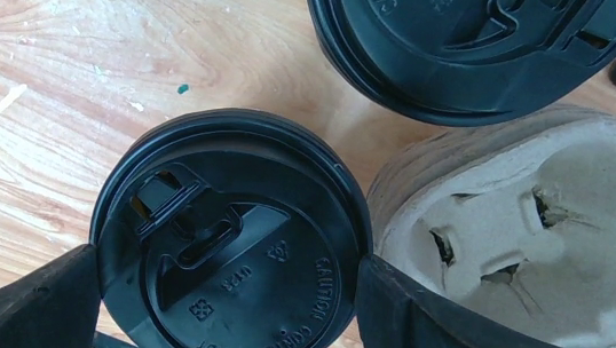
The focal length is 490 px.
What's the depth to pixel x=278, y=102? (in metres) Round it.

0.25 metres from the camera.

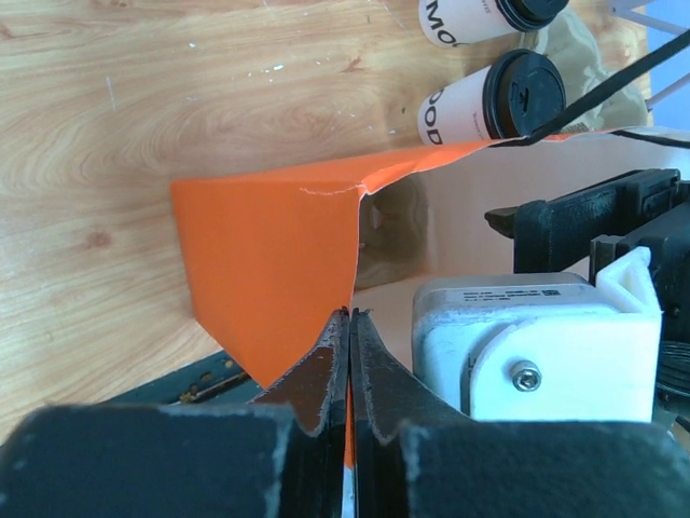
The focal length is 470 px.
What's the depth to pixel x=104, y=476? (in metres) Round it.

0.03 metres from the camera.

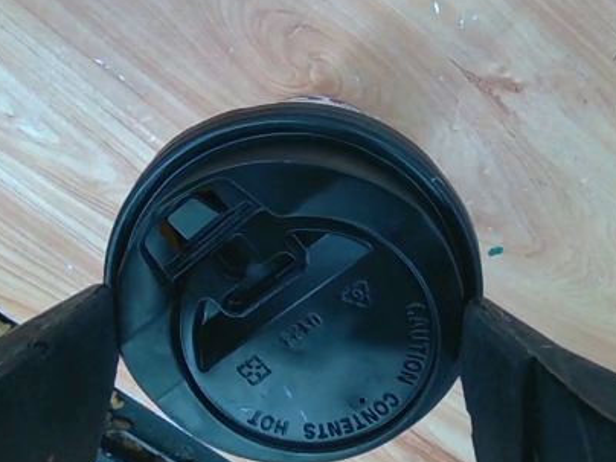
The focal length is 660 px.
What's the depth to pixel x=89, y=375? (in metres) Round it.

0.13 metres from the camera.

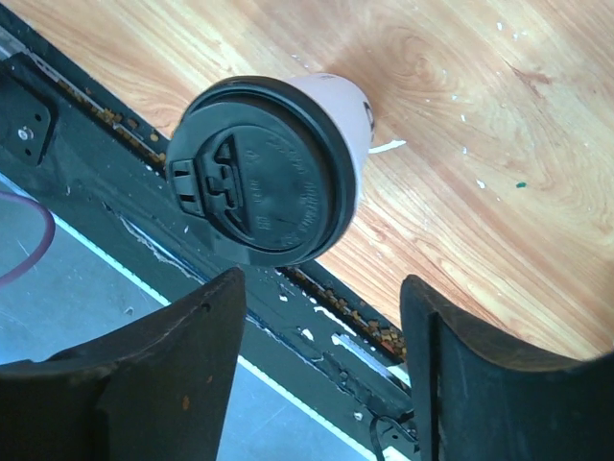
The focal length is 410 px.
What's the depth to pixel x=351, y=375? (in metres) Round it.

0.40 metres from the camera.

